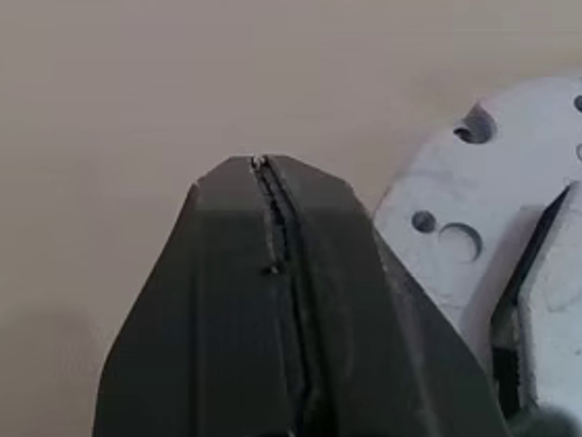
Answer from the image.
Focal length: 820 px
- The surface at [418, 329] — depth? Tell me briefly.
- The depth of the surface at [418, 329] is 6.8 centimeters.
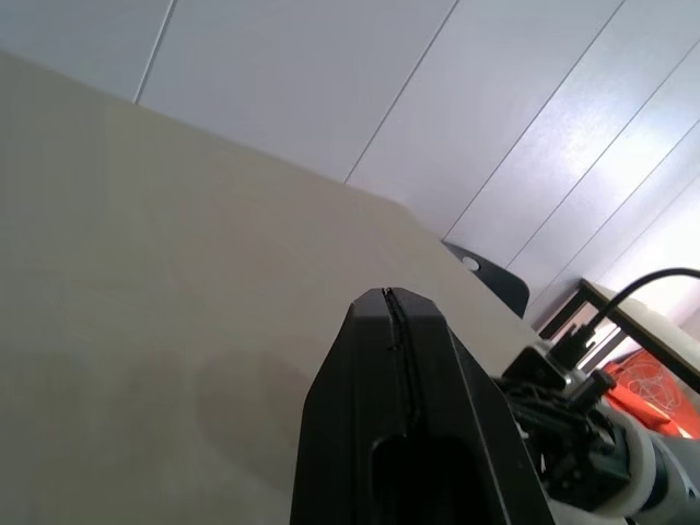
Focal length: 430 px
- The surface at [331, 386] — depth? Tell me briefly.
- The depth of the surface at [331, 386] is 6.8 centimeters.
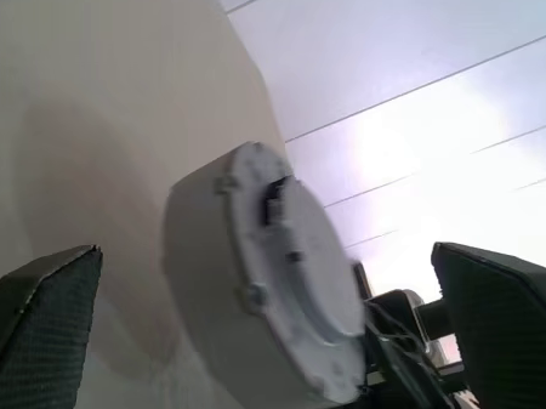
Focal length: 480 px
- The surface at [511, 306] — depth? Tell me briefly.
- The depth of the surface at [511, 306] is 7.8 centimeters.
